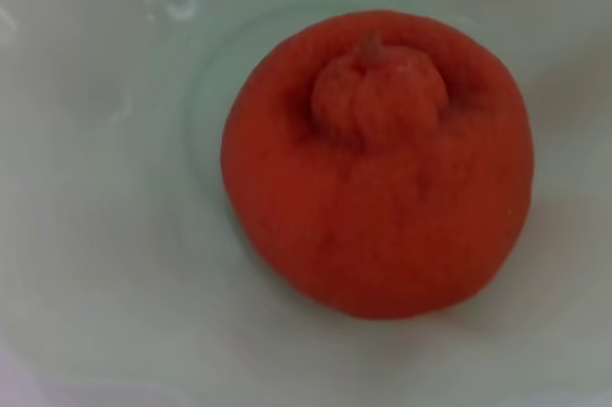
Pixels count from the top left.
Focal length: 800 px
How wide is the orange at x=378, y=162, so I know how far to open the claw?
Around 8.2 centimetres across.
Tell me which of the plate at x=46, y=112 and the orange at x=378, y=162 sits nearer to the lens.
The orange is closer to the camera.
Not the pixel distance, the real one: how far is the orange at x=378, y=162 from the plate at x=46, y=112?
roughly 10.7 centimetres
